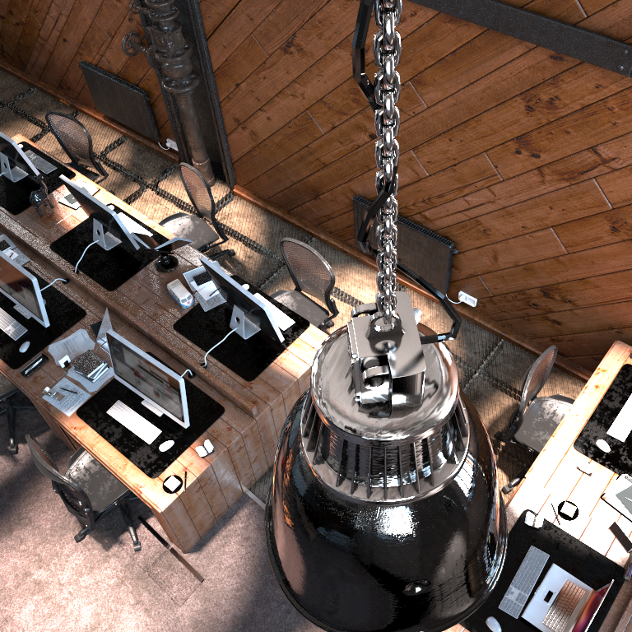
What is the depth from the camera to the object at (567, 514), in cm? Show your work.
Opposite edges: (554, 512), (579, 512)
Actual size across the line of sight ≈ 15.2 cm
Apparent size = 579 − 554 = 25 px
Focal length ≈ 730 px
Depth = focal length × actual size ÷ apparent size = 730 × 15.2 ÷ 25 = 443.8 cm
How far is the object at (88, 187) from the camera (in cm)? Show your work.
Opposite edges: (89, 184), (67, 206)
Actual size across the line of sight ≈ 28.5 cm
Apparent size = √((89 − 67)² + (206 − 184)²) = 31 px
Depth = focal length × actual size ÷ apparent size = 730 × 28.5 ÷ 31 = 671.1 cm
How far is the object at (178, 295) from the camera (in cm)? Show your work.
Opposite edges: (170, 282), (191, 306)
Actual size across the line of sight ≈ 25.0 cm
Apparent size = √((191 − 170)² + (306 − 282)²) = 32 px
Depth = focal length × actual size ÷ apparent size = 730 × 25.0 ÷ 32 = 570.3 cm
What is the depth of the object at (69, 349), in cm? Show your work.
Opposite edges: (53, 357), (89, 336)
Actual size across the line of sight ≈ 31.9 cm
Apparent size = √((89 − 53)² + (357 − 336)²) = 42 px
Depth = focal length × actual size ÷ apparent size = 730 × 31.9 ÷ 42 = 554.5 cm
